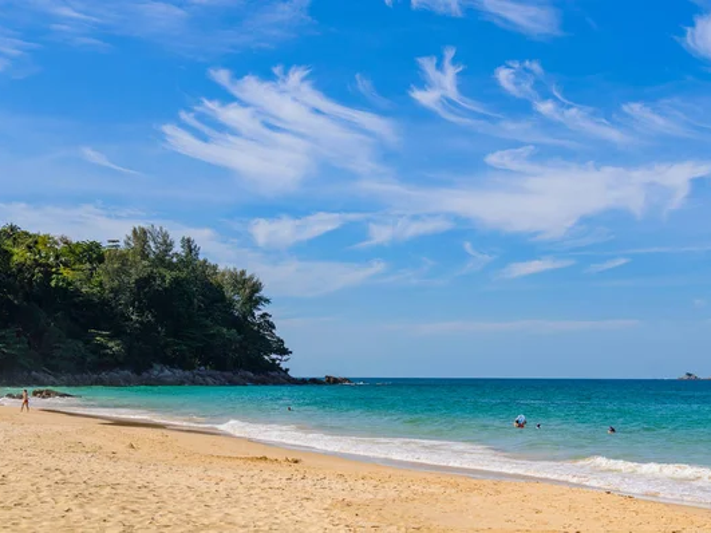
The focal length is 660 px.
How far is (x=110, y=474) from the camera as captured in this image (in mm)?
12471

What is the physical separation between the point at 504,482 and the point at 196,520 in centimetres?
849

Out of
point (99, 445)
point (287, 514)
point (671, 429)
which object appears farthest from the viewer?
point (671, 429)

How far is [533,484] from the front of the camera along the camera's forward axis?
1523cm

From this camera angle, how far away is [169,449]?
745 inches

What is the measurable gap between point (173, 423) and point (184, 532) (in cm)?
2266

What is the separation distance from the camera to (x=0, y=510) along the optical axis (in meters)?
8.37

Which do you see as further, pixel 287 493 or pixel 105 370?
pixel 105 370

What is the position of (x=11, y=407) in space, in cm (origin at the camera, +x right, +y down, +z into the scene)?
(-1843, 756, 3492)

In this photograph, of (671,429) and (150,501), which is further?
(671,429)

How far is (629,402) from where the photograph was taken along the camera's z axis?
221ft

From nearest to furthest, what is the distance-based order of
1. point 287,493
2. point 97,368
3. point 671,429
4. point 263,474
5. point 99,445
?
point 287,493 → point 263,474 → point 99,445 → point 671,429 → point 97,368

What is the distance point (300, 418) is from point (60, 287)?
52542mm

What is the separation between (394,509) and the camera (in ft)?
37.2

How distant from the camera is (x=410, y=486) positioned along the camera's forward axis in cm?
1394

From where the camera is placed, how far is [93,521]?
27.5ft

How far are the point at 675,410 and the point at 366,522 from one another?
50.7 m

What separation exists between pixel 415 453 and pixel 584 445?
7.24m

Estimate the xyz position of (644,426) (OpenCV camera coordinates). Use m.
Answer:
(14.94, 8.27, 34.55)

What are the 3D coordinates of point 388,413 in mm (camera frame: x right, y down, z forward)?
(2086, 9169, 41379)

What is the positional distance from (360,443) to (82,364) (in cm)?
6036

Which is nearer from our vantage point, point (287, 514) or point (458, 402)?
point (287, 514)

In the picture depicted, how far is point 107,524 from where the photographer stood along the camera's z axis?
27.3 ft
